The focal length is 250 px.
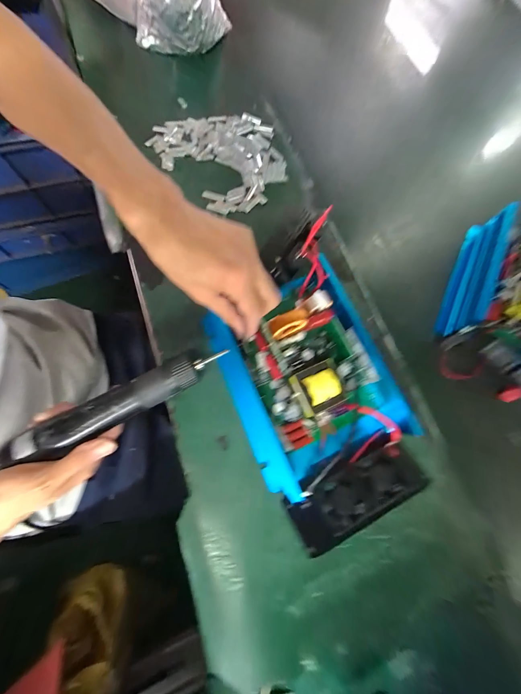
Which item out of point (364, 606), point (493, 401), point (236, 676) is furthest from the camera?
point (493, 401)

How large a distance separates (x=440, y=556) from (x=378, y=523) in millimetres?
68

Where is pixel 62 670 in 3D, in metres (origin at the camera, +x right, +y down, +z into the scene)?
(-0.472, 0.771, 0.598)

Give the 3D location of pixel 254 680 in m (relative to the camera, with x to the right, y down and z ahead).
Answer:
(-0.005, 0.283, 0.213)

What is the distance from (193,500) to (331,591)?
0.515 feet

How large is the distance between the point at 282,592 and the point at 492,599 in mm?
209

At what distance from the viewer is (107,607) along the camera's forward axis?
2.209 feet

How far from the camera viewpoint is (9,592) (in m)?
0.70

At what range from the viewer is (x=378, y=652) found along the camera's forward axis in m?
0.23

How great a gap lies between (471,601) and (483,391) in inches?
8.88

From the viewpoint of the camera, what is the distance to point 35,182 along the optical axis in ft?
1.97

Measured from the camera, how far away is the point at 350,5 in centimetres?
67.8

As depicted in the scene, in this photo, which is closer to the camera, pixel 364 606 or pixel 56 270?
pixel 364 606

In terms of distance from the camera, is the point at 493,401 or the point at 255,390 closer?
the point at 255,390

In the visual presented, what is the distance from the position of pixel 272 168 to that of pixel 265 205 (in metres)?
0.07

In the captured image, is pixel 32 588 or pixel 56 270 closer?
pixel 32 588

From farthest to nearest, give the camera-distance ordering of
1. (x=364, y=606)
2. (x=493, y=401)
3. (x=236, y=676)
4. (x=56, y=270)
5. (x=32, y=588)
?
(x=56, y=270), (x=32, y=588), (x=493, y=401), (x=364, y=606), (x=236, y=676)

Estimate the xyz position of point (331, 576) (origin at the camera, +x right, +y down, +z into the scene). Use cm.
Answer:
(6.8, 22.3, 24.4)

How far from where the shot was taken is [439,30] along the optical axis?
0.72 m

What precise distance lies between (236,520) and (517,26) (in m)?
1.26

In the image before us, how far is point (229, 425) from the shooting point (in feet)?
0.90

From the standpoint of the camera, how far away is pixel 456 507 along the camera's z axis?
27.1 centimetres

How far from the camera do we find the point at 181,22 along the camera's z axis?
0.37 metres
